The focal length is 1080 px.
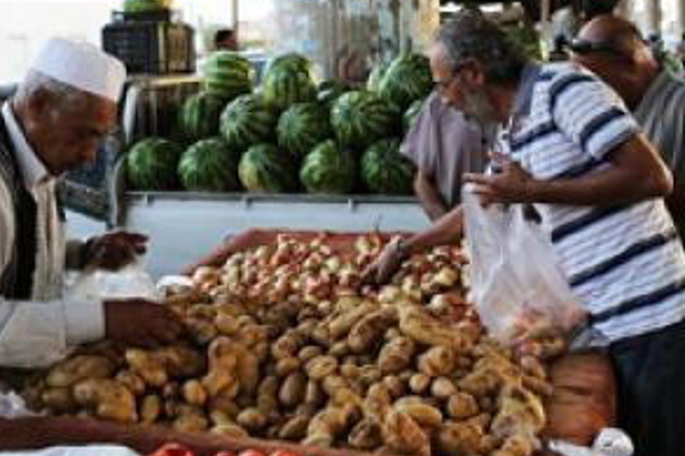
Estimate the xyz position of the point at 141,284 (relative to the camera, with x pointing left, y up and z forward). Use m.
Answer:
(0.74, -0.21, 3.96)

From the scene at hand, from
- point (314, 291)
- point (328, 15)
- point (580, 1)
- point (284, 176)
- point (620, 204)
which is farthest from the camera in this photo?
point (580, 1)

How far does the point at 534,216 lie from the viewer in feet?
11.4

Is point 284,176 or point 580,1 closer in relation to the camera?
point 284,176

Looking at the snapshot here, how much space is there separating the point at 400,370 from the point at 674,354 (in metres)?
0.85

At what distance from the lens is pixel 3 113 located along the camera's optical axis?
9.59 feet

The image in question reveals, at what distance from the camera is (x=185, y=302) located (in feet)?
11.6

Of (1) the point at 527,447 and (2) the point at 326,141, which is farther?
(2) the point at 326,141

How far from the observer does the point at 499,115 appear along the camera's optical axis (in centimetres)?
336

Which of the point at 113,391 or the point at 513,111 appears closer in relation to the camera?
the point at 113,391

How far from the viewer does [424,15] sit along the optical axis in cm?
999

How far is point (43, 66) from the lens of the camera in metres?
2.85

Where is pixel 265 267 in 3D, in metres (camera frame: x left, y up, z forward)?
(0.32, -0.16, 4.51)

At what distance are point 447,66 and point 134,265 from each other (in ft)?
4.81

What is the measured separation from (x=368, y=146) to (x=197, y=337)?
3416 millimetres

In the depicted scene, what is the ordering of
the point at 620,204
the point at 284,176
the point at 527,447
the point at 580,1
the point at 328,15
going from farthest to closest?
the point at 580,1 → the point at 328,15 → the point at 284,176 → the point at 620,204 → the point at 527,447

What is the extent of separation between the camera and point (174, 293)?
3782 mm

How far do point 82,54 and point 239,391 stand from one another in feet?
3.36

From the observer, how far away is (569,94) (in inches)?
123

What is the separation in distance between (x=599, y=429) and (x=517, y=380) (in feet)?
0.77

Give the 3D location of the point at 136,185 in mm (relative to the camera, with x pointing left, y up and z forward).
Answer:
(1261, 257, 6539)

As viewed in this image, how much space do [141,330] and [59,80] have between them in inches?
28.7

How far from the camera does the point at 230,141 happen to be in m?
6.61
